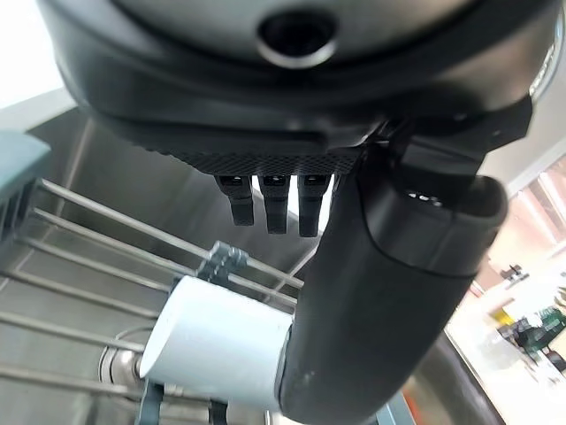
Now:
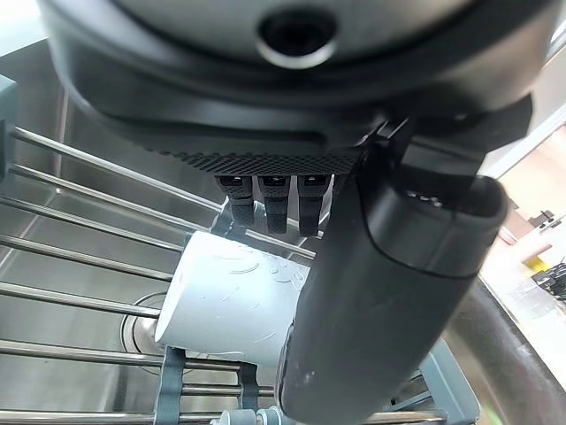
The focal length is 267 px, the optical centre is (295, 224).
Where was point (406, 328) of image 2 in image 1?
on the gripper
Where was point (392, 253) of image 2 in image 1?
on the gripper
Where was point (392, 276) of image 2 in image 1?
on the gripper
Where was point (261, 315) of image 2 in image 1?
[234, 354]
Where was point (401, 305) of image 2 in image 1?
on the gripper
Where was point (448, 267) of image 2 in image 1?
on the gripper
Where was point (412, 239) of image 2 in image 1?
on the gripper
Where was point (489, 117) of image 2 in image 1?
on the gripper
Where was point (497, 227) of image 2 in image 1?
on the gripper
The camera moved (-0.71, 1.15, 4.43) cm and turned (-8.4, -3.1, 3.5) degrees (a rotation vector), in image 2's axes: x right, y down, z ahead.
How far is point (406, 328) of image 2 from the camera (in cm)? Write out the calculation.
Same point in image 1: it moves with the camera, so can't triangulate
Depth ≈ 6.8 cm
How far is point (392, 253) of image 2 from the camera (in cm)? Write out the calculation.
Same point in image 1: it moves with the camera, so can't triangulate
Depth ≈ 6.0 cm
